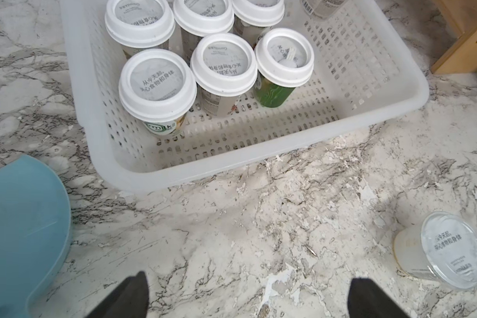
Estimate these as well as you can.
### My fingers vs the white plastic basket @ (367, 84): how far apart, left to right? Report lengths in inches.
6.0 to the right

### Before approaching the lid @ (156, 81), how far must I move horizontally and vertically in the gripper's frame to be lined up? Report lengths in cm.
8.5 to the left, 2.3 up

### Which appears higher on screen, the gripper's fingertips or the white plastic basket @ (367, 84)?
the white plastic basket @ (367, 84)

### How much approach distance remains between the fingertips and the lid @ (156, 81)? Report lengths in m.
0.180

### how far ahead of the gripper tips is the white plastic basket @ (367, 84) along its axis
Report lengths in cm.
26.2

